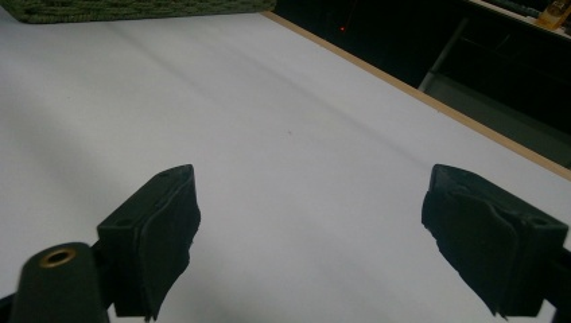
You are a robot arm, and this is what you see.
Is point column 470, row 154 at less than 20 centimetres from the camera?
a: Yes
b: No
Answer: b: No
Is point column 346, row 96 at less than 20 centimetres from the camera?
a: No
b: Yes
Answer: a: No
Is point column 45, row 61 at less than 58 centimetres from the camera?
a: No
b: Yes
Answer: b: Yes
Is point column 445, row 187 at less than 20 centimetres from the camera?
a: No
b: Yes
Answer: b: Yes
